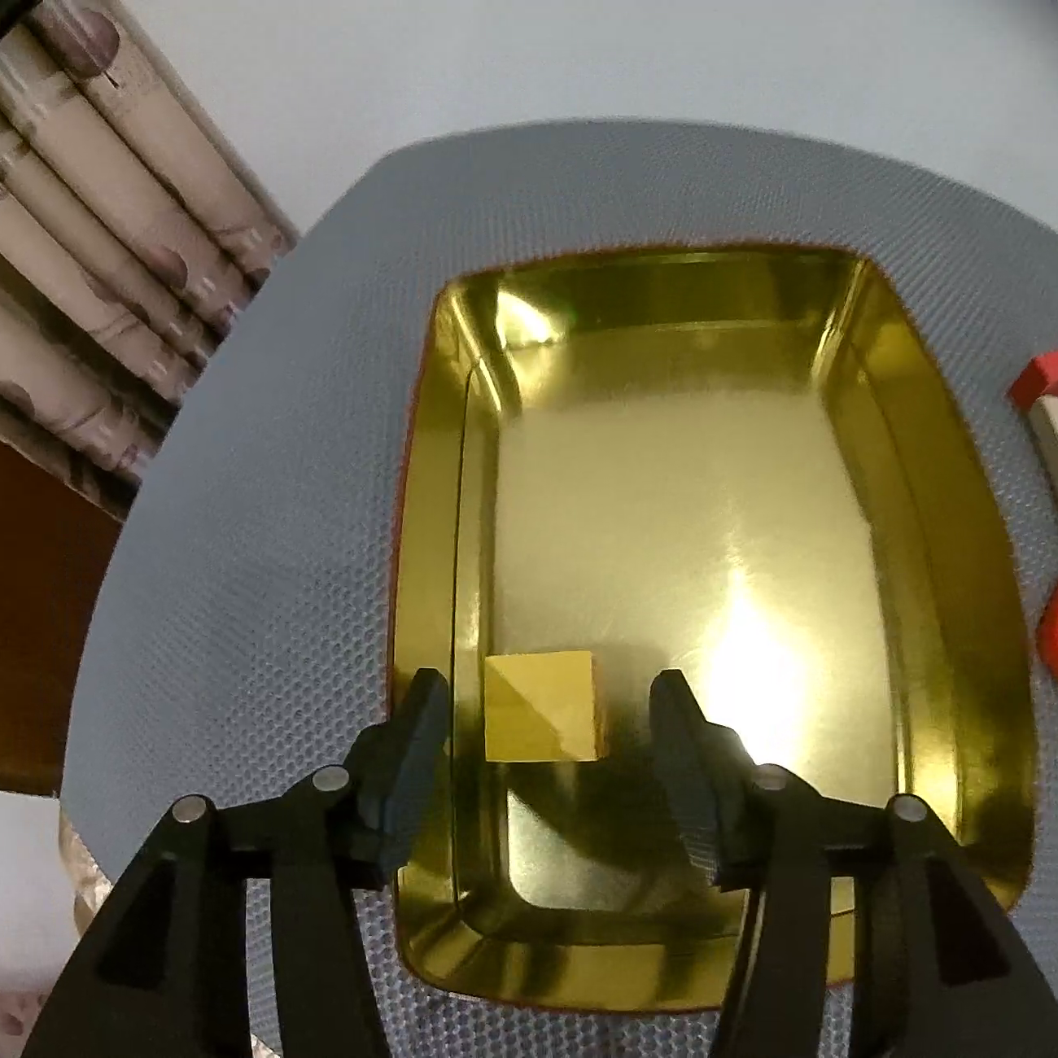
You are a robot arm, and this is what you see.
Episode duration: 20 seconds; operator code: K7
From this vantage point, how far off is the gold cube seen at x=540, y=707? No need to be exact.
approx. 121 millimetres
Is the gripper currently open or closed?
The gripper is open.
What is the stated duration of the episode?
20 seconds
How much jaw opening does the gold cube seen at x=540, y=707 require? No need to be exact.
approx. 30 millimetres
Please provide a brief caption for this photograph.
Robot gripper above a yellow block in a golden tray
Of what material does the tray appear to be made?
Shiny, gold-coloured metal
